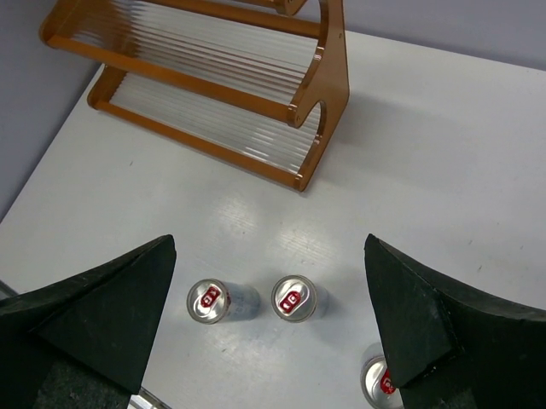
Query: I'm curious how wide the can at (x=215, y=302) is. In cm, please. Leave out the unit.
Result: 4.5
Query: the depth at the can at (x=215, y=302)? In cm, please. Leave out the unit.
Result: 38.8
